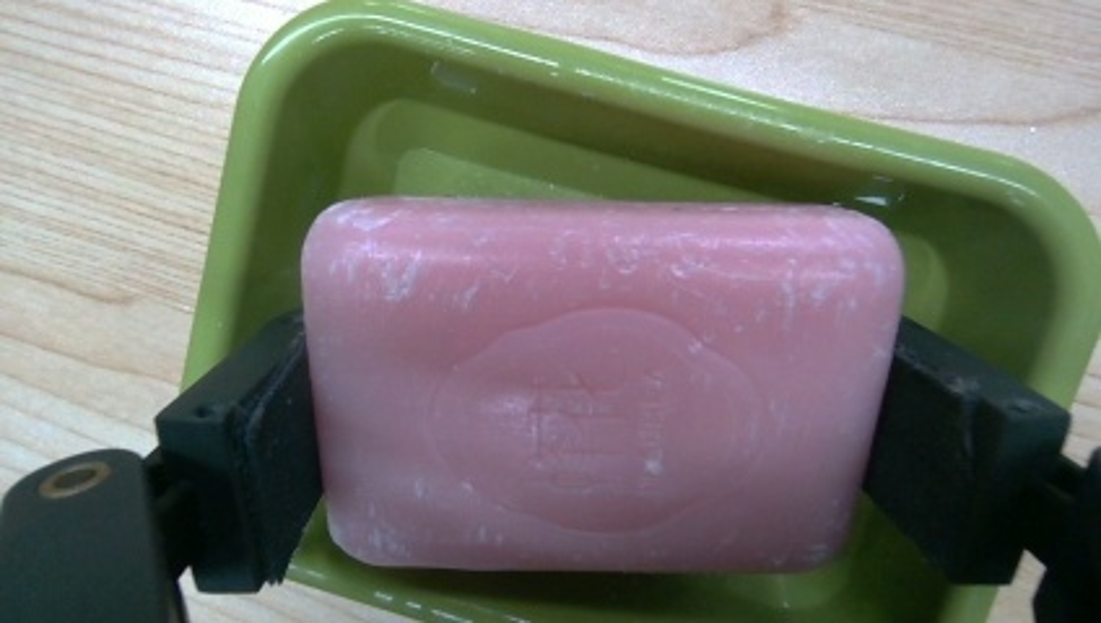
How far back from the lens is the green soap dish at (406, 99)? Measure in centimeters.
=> 9.8 centimeters
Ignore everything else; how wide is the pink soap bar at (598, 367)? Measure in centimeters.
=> 4.7 centimeters
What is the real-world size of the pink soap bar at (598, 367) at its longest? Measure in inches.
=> 2.8 inches
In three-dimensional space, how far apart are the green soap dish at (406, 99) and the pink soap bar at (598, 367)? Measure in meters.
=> 0.062 meters
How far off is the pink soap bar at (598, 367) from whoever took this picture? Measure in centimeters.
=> 6.6 centimeters
